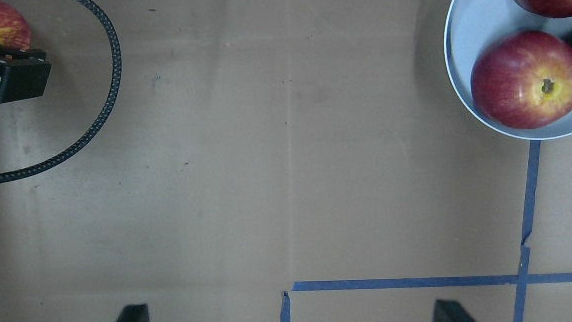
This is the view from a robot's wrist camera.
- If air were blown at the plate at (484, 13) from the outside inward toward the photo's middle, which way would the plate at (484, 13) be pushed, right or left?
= left
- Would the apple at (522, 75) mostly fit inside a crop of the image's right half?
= yes
